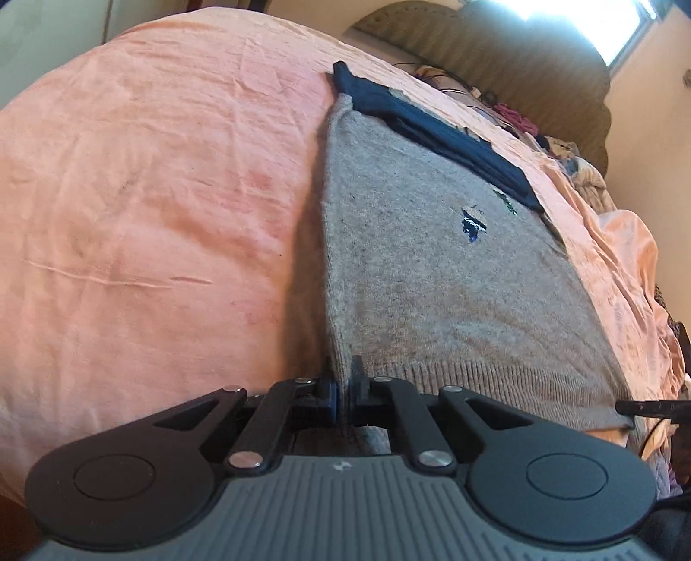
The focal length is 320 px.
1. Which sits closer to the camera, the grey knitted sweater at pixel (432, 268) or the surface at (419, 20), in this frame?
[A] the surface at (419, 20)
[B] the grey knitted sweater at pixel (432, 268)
B
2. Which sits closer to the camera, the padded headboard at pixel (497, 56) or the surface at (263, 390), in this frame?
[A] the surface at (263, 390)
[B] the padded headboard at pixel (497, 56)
A
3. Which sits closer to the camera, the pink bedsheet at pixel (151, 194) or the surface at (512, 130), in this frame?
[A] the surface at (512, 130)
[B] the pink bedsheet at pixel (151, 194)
B
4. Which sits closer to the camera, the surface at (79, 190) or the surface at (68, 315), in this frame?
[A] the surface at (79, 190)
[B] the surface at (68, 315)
B
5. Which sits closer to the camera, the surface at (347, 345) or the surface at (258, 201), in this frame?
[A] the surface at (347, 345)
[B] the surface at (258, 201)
A
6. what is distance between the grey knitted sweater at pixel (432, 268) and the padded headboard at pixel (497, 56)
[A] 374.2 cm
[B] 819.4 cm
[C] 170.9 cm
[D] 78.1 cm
C
